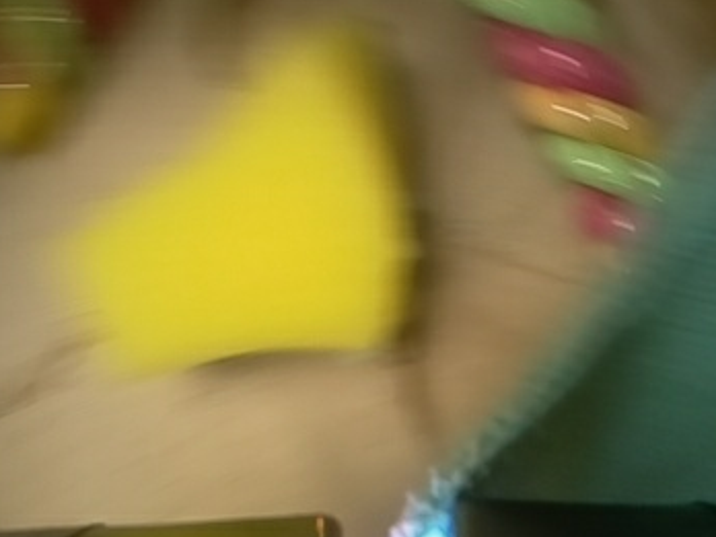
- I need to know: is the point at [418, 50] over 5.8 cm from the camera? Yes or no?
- Yes
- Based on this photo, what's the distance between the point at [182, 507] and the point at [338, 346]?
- 4.6 cm
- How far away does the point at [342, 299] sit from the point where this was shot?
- 13.3 cm
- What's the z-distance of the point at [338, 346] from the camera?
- 13.3 cm
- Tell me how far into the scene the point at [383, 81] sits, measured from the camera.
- 13.9 cm
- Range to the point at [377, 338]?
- 13.3 cm
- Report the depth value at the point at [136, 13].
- 14.3 cm
